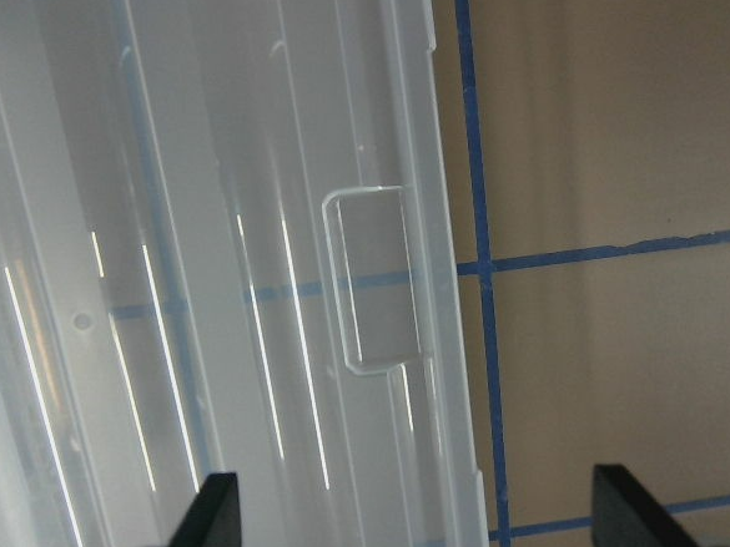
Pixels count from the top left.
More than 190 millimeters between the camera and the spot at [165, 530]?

yes

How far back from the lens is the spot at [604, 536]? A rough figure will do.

Looks like 14 centimeters.

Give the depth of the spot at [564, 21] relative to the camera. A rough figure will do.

Depth: 43 centimeters.

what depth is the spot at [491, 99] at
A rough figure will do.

Maybe 43 centimeters.

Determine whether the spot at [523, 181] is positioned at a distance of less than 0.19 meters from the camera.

no

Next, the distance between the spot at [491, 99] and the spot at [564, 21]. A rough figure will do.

About 8 centimeters, straight-line.

